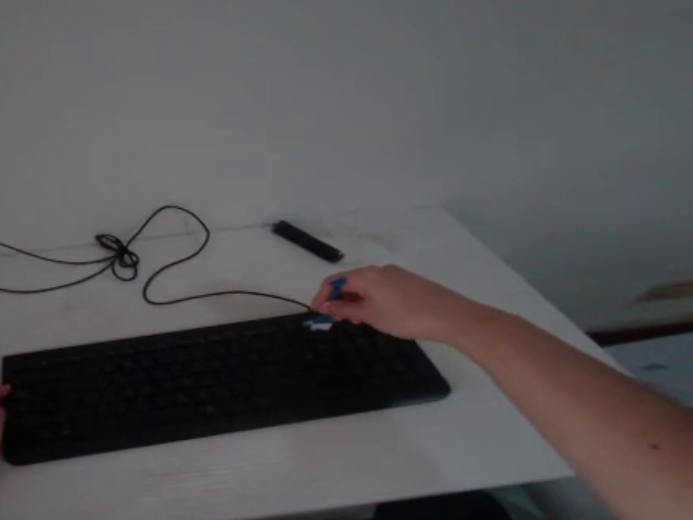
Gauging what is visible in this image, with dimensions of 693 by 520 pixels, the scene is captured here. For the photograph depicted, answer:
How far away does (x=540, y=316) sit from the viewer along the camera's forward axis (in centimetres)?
63.7

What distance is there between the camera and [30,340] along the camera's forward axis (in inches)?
17.24

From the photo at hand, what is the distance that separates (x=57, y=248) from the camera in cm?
54.6

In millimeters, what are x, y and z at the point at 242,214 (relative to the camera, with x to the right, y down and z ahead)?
(-133, -83, 664)

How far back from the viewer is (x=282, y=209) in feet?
2.265

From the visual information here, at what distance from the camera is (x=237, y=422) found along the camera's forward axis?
43.0 cm

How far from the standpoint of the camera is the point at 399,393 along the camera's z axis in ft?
1.640

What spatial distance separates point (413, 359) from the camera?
1.745ft

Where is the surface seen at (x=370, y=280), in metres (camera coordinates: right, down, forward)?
(0.017, 0.023, 0.440)

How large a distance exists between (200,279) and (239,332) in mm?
124

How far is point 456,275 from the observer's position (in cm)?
67.5

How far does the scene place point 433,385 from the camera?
51.8 centimetres

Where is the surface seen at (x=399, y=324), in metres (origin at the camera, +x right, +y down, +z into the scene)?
(0.038, 0.068, 0.429)
